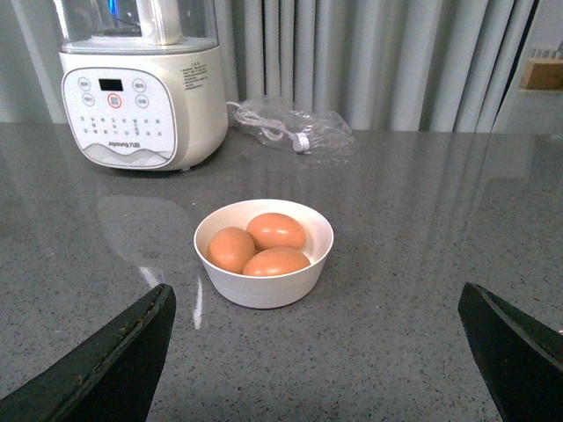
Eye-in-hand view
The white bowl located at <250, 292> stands 5 centimeters high.
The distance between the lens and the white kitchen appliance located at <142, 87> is 43 centimeters.
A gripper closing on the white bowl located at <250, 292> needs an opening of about 11 centimeters.
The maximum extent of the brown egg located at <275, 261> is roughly 5 centimeters.
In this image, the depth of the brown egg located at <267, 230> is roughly 33 centimeters.
